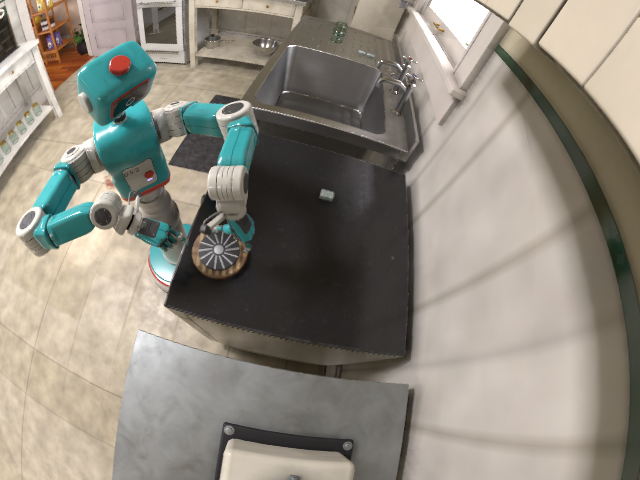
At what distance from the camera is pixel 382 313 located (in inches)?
25.90

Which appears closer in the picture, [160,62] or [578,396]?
[578,396]

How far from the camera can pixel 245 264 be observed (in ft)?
2.078

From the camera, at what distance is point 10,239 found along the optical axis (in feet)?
3.562

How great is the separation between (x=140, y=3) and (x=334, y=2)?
190.7 centimetres

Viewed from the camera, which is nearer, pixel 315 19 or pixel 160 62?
pixel 315 19

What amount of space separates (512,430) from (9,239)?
2724mm

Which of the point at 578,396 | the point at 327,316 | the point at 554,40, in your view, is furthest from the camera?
the point at 327,316

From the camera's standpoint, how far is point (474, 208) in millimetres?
551

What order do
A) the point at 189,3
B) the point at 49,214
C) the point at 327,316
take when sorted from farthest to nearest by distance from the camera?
1. the point at 189,3
2. the point at 327,316
3. the point at 49,214

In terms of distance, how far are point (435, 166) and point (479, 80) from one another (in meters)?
0.301

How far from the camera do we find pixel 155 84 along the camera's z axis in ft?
6.699

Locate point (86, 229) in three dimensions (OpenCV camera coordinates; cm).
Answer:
(-43.3, -1.9, 38.1)

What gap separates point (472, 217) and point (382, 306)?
308 mm

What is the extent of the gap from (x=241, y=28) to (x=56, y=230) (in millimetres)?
3122

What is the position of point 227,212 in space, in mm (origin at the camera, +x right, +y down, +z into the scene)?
(-161, -48, 458)

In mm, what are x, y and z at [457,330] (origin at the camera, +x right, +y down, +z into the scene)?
(290, 191, 509)

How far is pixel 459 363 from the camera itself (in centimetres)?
46.7

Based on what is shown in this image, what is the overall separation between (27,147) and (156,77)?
1501 millimetres

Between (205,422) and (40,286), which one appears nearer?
(205,422)

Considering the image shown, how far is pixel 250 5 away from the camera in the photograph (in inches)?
66.11

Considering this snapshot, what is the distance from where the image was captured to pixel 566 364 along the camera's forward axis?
0.780 ft

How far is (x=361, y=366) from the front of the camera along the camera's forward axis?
3.132 feet
